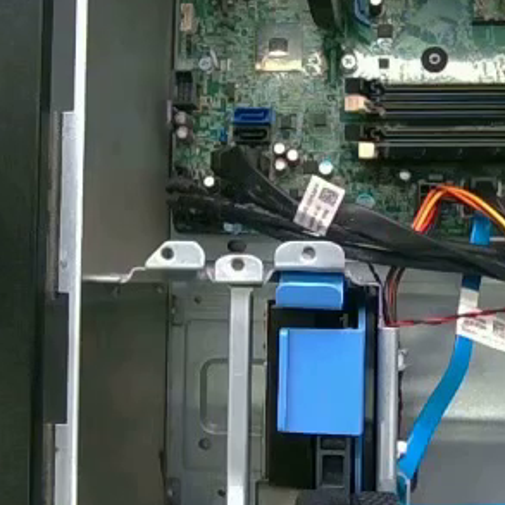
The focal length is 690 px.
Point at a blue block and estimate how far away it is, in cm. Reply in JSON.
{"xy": [321, 402], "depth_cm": 16.8}
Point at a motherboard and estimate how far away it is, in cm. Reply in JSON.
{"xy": [397, 28], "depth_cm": 31.1}
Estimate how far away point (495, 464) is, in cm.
31.8
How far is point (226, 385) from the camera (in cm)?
32.8
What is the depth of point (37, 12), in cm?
16.2
